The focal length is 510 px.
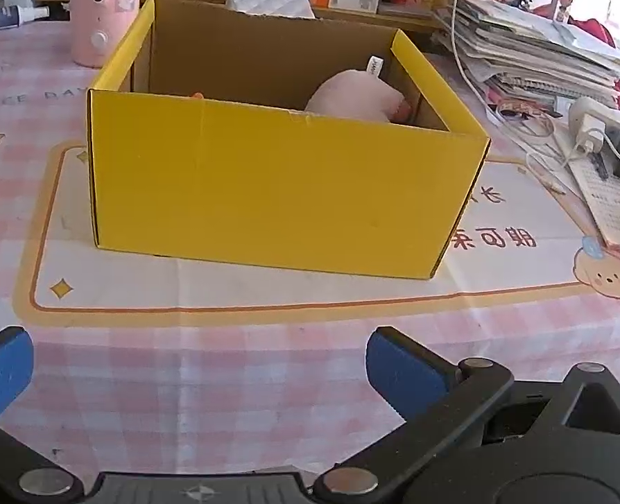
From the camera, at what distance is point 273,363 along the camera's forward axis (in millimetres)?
309

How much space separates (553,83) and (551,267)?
15.43 inches

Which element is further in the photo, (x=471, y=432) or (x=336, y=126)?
(x=336, y=126)

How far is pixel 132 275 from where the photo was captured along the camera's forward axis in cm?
31.9

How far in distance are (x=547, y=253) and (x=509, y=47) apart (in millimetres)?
359

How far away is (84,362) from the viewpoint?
10.88 inches

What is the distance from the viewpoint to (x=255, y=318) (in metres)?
0.32

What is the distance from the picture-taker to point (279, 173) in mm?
301

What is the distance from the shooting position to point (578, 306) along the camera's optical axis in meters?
0.40

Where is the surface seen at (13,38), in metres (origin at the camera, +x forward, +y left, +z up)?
(0.582, 0.396, 0.293)

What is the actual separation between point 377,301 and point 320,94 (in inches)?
6.68

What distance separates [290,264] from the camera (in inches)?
13.82

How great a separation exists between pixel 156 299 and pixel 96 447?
12.1 centimetres

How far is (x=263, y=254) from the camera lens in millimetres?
342

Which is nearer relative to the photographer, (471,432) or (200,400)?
(471,432)

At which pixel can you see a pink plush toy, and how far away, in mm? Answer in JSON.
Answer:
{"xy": [355, 98], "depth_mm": 401}

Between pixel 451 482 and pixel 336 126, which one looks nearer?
pixel 451 482

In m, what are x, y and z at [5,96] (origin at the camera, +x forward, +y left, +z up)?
(0.460, 0.315, 0.164)
